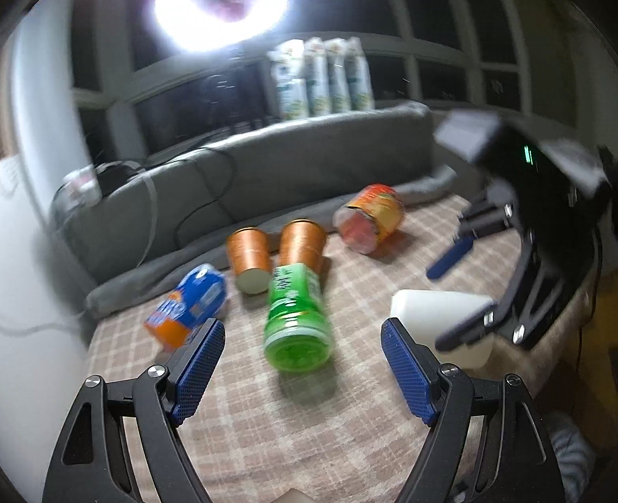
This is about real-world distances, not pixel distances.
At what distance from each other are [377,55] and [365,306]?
1450 millimetres

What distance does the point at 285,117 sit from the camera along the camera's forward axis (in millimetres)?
565

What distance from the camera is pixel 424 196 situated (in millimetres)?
469

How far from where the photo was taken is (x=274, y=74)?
540 millimetres

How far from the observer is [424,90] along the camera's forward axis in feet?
3.978

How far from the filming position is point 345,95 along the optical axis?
548 mm

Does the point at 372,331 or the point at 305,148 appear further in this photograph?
the point at 305,148

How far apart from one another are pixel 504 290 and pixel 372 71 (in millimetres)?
1371

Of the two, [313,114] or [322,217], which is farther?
[313,114]

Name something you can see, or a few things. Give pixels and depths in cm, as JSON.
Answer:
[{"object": "checked cloth", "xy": [236, 429], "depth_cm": 18.4}, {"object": "orange-print cup", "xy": [372, 218], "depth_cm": 33.8}, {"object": "blue-orange cup", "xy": [189, 306], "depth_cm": 27.0}, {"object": "green cup", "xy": [298, 314], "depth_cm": 22.2}, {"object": "grey cushion roll", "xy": [200, 257], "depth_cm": 39.7}, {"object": "white cup", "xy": [435, 314], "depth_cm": 17.5}]

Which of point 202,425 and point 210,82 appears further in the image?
point 210,82

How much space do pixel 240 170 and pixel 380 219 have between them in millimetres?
245

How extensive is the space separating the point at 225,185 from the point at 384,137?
1.088 ft

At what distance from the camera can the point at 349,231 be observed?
0.381m

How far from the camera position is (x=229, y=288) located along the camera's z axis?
1.211 feet

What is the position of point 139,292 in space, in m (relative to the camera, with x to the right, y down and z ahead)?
(-0.306, 0.072, 0.362)

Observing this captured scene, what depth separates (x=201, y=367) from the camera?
8.6 cm

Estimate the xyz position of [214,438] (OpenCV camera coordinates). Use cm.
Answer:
(-9.1, 18.2, 17.5)
